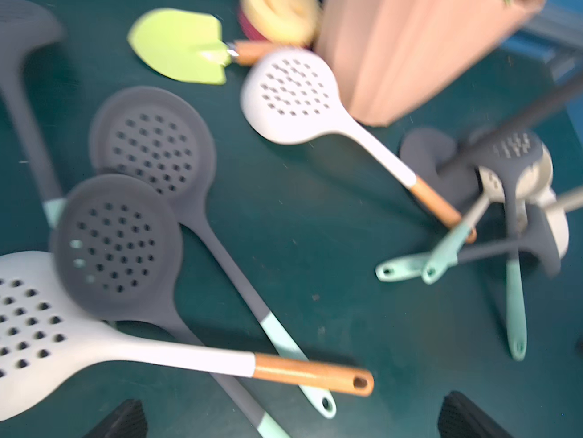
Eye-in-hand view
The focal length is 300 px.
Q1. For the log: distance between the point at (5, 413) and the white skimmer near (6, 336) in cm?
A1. Approximately 4.5 centimeters

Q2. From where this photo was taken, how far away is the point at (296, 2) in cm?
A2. Approximately 37.3 centimeters

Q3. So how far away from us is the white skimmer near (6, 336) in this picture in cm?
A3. Approximately 18.2 centimeters

